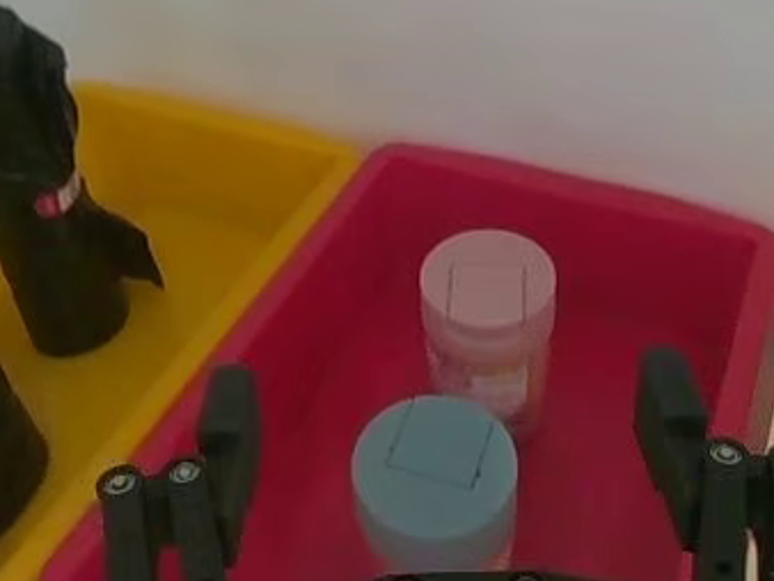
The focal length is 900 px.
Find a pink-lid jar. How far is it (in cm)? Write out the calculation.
Pixel: (486, 280)
Endpoints: (427, 333), (550, 333)
Size in pixels = 550 - 427 = 123 px
Physical size ≈ 4.4 cm
Depth = focal length × physical size / size in pixels = 900 × 4.4 / 123 = 32.2 cm
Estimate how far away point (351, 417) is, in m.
0.383
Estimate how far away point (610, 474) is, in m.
0.355
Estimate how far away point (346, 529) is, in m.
0.343
